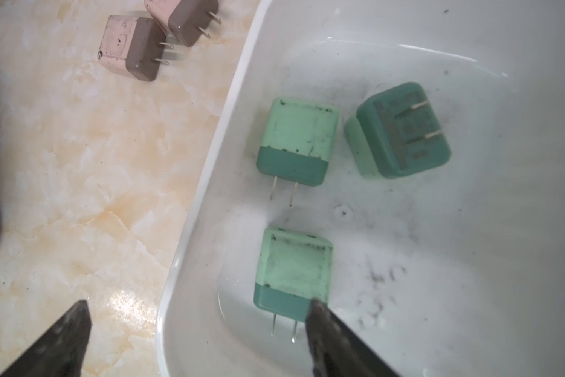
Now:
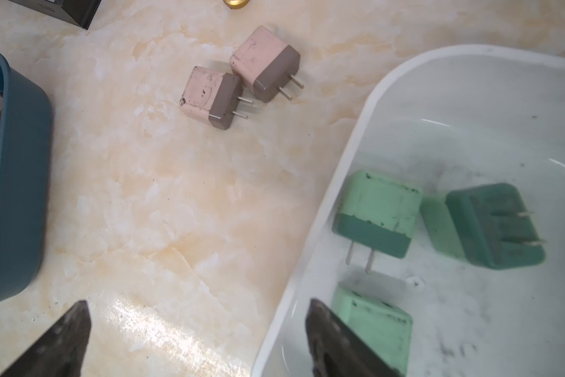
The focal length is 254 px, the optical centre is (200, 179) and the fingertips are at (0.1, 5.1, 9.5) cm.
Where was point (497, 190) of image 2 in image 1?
[401, 91]
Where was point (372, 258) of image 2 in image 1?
[295, 191]
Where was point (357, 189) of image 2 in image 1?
[272, 117]
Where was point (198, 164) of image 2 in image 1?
[128, 121]
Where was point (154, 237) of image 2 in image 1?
[90, 203]
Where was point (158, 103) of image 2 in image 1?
[85, 64]
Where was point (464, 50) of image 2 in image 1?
out of view
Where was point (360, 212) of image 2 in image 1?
[275, 141]
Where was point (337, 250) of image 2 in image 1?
[266, 189]
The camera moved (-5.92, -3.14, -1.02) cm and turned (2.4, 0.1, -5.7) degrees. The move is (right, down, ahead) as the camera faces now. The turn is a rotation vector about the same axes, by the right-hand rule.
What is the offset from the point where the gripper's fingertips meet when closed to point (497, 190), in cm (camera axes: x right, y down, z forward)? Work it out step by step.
In image 1: (401, 91)
Lens distortion: small
Without the rotation = (401, 91) rotated by (-2.4, -0.1, 5.7) degrees = (405, 123)
Disparity in x = 405 - 497 = -92 px
Pixels from centre = 405 - 200 = 205 px
Depth = (focal length * move right - pixels from centre * move ahead) / disparity = (254 * (-5.92) - 205 * (-1.02)) / (-92) = (-1503.68 - (-209.1)) / (-92) = -1294.58 / (-92) = 14.1 cm
Right of the camera = (x - centre x) * depth / focal length = (497 - 200) * 14.1 / 254 = 16.5 cm
Down from the camera = (y - centre y) * depth / focal length = (190 - 179) * 14.1 / 254 = 0.6 cm
Offset = (right, down, depth) - fingertips = (16.5, 0.6, 14.1) - (0.1, 5.1, 9.5) = (16.4, -4.5, 4.6) cm
Between the fingers? no
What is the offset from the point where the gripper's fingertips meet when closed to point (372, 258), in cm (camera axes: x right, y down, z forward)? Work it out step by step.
In image 1: (295, 191)
Lens distortion: small
Without the rotation = (295, 191) rotated by (-2.4, -0.1, 5.7) degrees = (293, 211)
Disparity in x = 293 - 372 = -79 px
Pixels from centre = 293 - 200 = 93 px
Depth = (focal length * move right - pixels from centre * move ahead) / disparity = (254 * (-5.92) - 93 * (-1.02)) / (-79) = (-1503.68 - (-94.86)) / (-79) = -1408.82 / (-79) = 17.8 cm
Right of the camera: about 12.2 cm
Down from the camera: about 5.2 cm
Offset = (right, down, depth) - fingertips = (12.2, 5.2, 17.8) - (0.1, 5.1, 9.5) = (12.1, 0.1, 8.3) cm
Between the fingers? no
